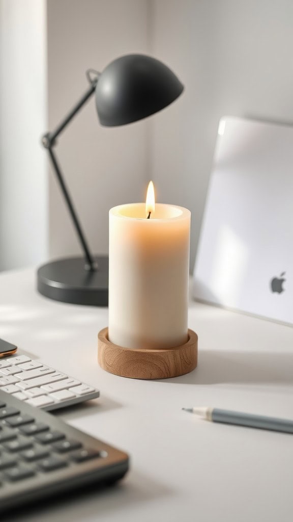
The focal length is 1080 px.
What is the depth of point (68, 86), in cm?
139.9
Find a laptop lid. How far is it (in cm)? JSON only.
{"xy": [250, 222], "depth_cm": 125.0}
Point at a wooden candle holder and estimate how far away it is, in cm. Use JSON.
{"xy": [147, 359], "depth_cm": 102.1}
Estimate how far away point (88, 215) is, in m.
1.468
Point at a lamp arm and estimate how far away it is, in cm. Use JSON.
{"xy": [49, 147], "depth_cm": 130.2}
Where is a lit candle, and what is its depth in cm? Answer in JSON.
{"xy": [149, 274], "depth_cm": 101.5}
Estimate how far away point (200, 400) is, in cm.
98.7
